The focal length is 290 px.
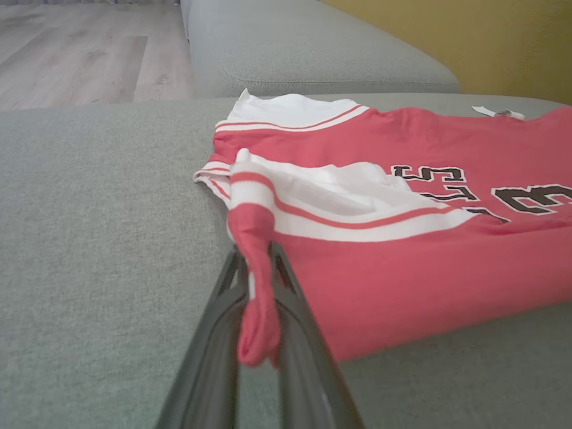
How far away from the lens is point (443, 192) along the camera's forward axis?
228mm

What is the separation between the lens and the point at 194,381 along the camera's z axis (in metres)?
0.055

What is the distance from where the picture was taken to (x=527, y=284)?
147 millimetres

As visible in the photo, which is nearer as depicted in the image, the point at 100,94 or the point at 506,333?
the point at 506,333

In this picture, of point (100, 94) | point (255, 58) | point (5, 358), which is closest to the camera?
point (5, 358)

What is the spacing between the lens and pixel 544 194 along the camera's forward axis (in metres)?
0.238

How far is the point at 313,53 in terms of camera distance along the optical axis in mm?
606

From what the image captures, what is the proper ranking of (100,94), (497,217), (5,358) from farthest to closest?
(100,94)
(497,217)
(5,358)

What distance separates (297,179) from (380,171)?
73 millimetres

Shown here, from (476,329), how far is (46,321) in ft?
0.730

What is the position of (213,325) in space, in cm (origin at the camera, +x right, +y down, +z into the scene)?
(-1.7, 2.7, 6.7)

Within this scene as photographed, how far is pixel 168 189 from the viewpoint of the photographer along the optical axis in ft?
0.669

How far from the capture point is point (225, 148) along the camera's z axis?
0.239 m

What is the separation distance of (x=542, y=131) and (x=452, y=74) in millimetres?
459

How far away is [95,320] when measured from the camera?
131 mm

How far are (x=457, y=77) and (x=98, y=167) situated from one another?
817 millimetres

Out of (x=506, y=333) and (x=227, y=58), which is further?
(x=227, y=58)

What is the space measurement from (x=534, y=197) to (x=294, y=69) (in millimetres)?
452

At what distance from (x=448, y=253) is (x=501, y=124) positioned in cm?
25.7

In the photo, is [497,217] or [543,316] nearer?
[543,316]

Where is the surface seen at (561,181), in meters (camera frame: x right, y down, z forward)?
(0.227, -0.027, 0.254)

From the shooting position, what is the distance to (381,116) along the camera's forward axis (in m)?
0.301

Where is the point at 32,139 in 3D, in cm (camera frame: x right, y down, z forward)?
(-23.3, -7.0, 24.2)
